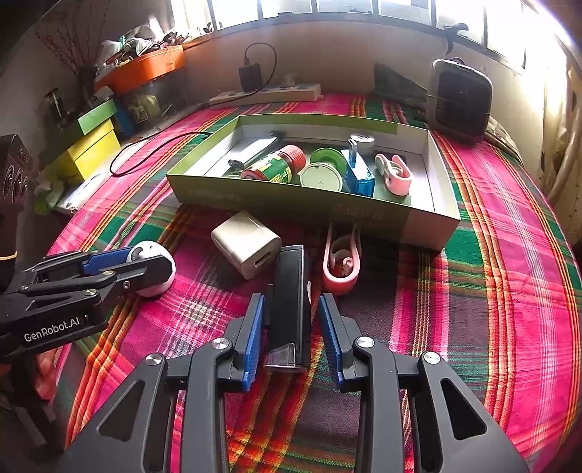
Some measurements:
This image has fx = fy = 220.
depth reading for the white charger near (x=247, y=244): 0.137 m
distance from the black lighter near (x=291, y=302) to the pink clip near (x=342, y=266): 0.042 m
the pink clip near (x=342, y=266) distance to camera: 0.129 m
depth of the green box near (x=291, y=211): 0.161 m
